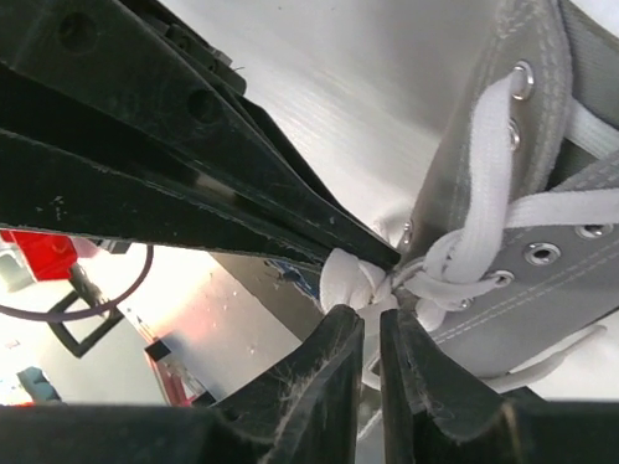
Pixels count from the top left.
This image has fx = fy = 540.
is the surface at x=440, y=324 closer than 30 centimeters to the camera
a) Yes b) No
a
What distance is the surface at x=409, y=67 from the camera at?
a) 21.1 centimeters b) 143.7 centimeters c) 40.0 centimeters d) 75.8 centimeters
a
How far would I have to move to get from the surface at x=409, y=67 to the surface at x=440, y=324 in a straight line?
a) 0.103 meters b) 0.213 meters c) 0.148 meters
a
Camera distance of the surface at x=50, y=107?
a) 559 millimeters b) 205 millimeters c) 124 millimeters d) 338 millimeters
c
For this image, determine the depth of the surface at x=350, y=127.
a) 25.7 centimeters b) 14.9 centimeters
a
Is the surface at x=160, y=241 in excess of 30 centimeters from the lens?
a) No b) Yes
a
